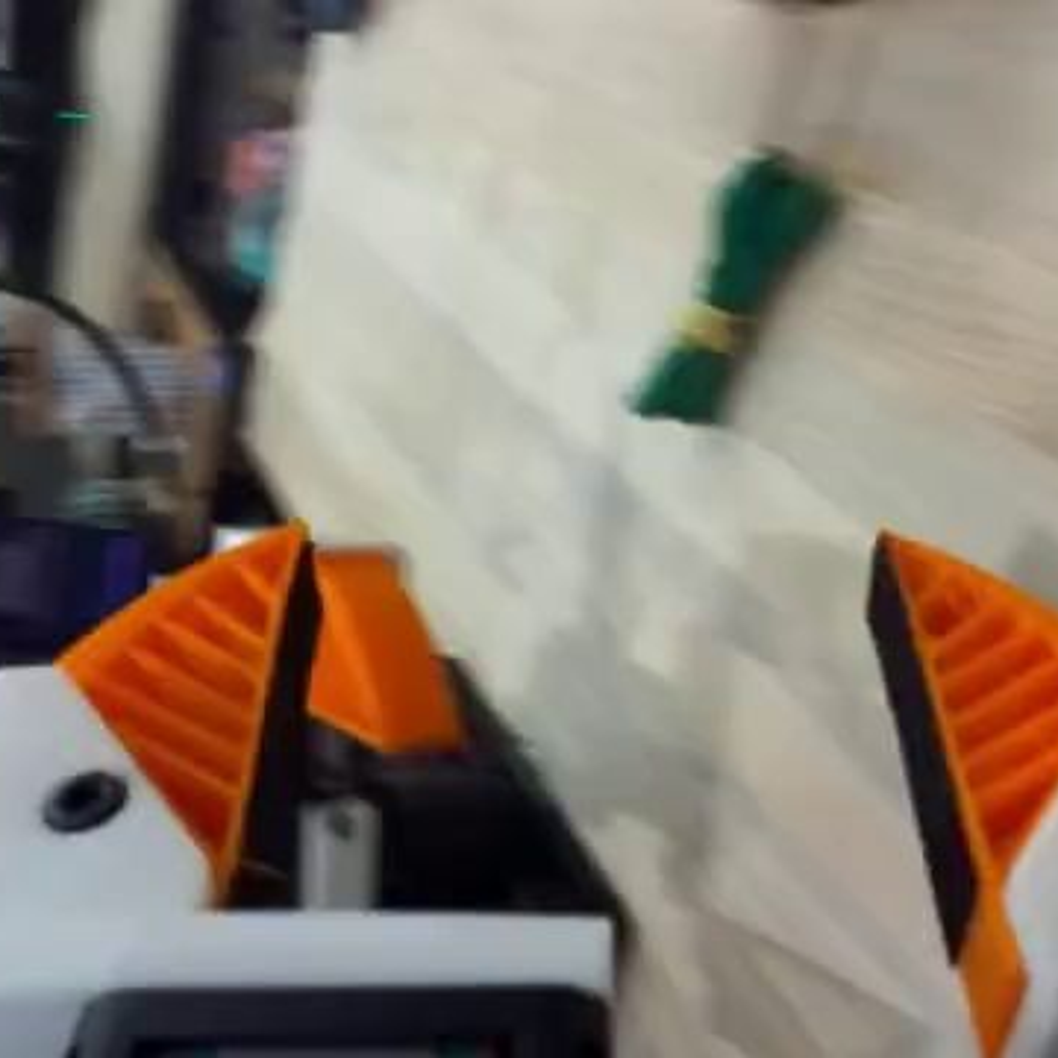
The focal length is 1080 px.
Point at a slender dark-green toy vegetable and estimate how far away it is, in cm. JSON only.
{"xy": [777, 195], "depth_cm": 35.3}
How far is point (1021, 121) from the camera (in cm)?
29.3
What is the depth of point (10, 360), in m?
3.209
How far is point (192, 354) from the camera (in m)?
1.531
